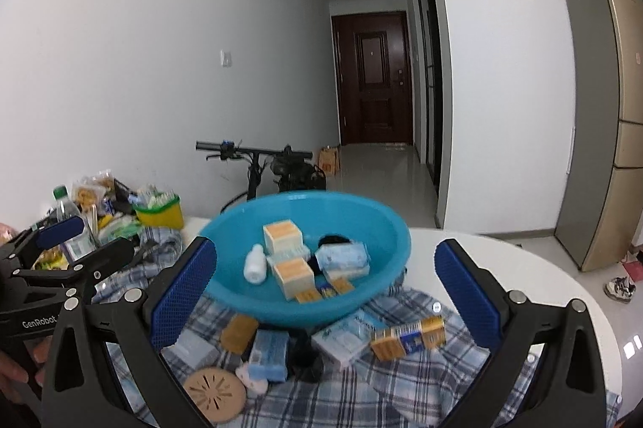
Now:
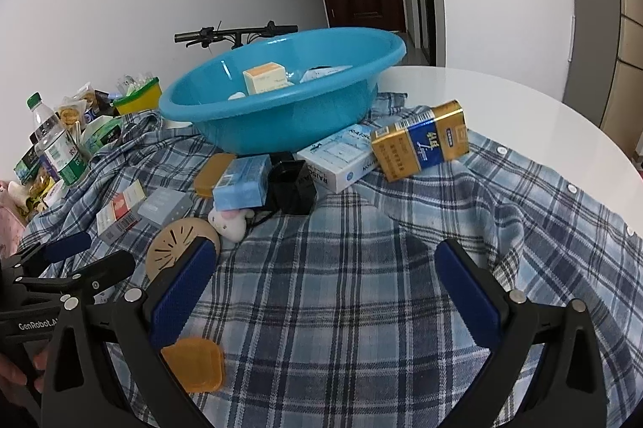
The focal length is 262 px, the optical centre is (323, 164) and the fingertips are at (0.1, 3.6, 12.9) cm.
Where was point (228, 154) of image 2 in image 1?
[250, 317]
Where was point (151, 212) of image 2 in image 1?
[184, 355]
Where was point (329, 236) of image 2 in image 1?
[332, 402]
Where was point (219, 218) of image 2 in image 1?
[247, 377]
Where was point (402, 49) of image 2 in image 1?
[409, 250]
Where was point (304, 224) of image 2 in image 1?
[314, 391]
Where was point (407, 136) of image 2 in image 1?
[398, 340]
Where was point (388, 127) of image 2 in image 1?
[385, 331]
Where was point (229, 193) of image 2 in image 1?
[260, 370]
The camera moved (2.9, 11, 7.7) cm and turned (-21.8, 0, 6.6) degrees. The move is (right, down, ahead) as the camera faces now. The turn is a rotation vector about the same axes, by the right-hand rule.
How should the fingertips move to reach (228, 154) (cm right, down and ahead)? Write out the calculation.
Same point in image 1: (250, 317)
Lens distortion: too large to triangulate
Estimated depth ≈ 30.0 cm
Right of the camera ≈ -11.4 cm
Down from the camera ≈ -1.2 cm
From the fingertips = (right, down, depth) − fingertips = (-11.4, -1.2, 30.0) − (0.1, 3.6, 12.9) = (-11.5, -4.8, 17.1) cm
Between the fingers? no
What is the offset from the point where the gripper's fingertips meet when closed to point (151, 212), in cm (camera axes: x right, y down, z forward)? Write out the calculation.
Same point in image 1: (184, 355)
Lens distortion: too large to triangulate
Estimated depth ≈ 24.1 cm
Right of the camera ≈ -19.0 cm
Down from the camera ≈ 5.3 cm
From the fingertips = (right, down, depth) − fingertips = (-19.0, 5.3, 24.1) − (0.1, 3.6, 12.9) = (-19.1, 1.7, 11.2) cm
Between the fingers? no
